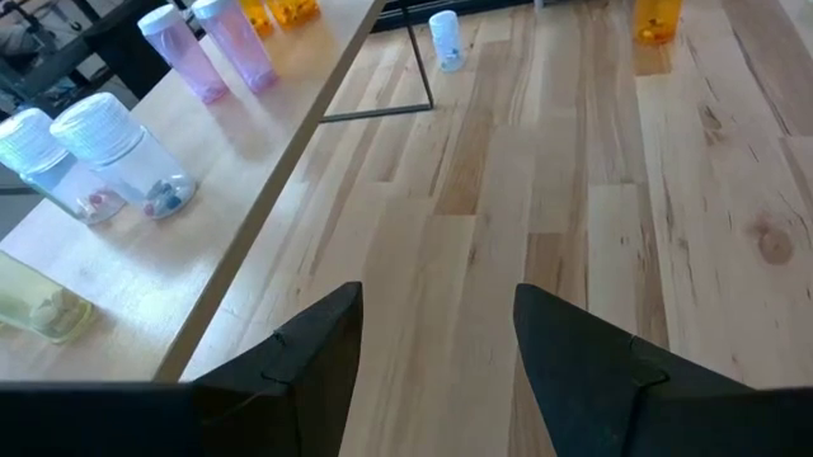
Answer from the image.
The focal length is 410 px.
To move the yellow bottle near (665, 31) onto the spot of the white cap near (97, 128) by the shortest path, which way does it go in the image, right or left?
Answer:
left
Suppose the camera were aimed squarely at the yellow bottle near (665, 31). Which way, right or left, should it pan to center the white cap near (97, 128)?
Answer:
left
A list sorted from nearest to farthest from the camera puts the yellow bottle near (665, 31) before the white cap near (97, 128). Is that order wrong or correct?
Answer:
wrong
